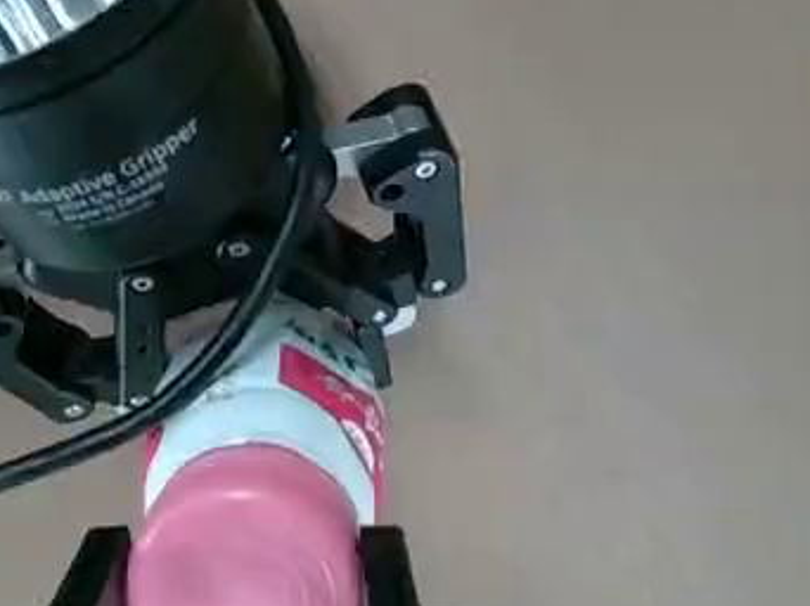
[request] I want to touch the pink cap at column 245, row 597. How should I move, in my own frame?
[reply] The fingertips need to go 0.0 cm to the left, 0.1 cm down and 0.9 cm back.
